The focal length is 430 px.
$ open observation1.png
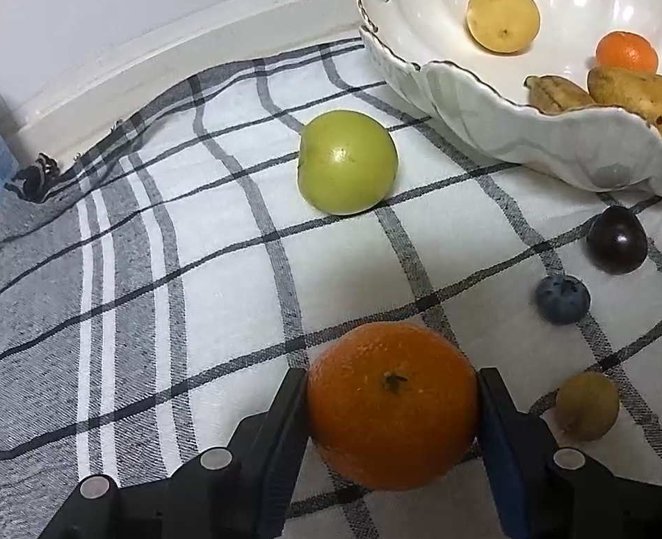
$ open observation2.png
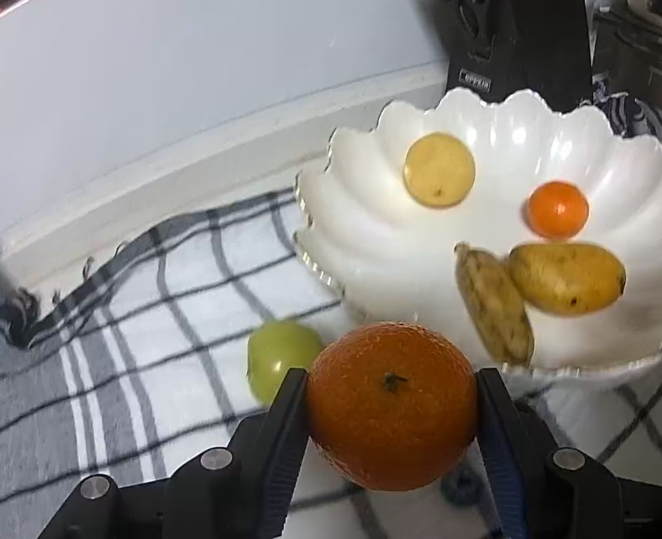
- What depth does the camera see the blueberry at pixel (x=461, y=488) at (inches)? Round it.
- About 7 inches
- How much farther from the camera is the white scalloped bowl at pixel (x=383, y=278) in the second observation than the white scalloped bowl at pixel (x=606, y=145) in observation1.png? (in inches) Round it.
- 6 inches
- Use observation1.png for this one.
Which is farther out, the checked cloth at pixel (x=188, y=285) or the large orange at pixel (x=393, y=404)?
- The checked cloth
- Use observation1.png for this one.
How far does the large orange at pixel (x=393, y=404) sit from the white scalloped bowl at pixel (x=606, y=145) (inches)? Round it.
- About 5 inches
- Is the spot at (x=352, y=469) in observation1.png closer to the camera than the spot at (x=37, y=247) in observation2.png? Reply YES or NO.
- YES
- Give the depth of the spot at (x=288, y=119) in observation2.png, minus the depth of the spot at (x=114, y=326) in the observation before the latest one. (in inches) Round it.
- 8 inches
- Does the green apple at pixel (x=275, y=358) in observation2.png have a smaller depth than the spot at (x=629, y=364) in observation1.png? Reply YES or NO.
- NO
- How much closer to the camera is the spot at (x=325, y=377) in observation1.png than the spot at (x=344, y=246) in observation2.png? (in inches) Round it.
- 7 inches
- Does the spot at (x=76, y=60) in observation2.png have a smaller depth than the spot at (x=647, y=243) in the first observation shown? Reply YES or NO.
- NO
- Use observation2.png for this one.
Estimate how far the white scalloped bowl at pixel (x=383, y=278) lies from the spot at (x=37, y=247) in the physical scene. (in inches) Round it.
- About 13 inches
